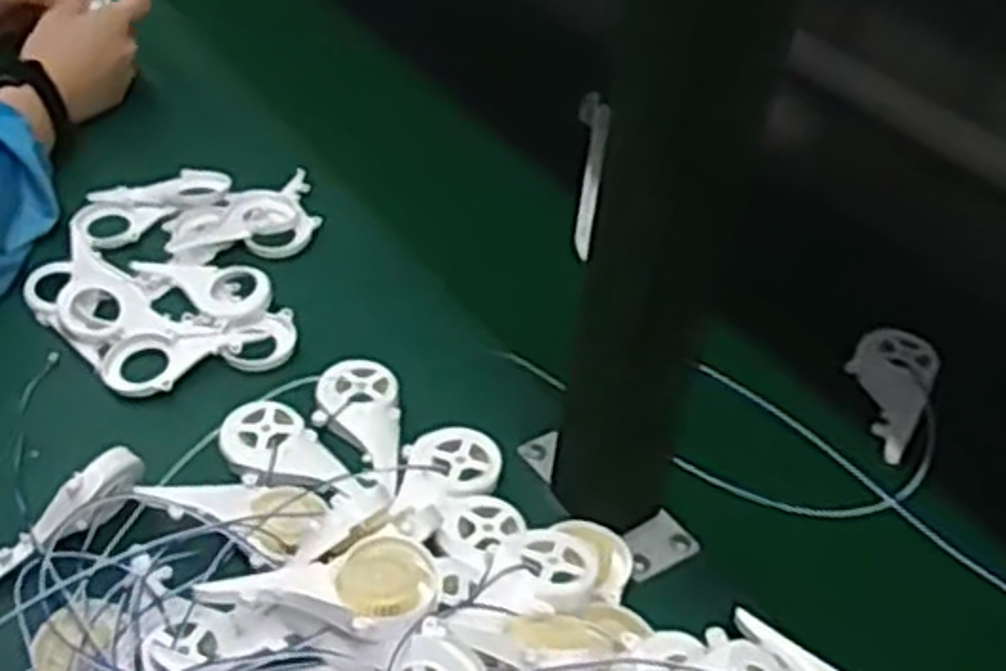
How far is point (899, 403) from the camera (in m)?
0.619
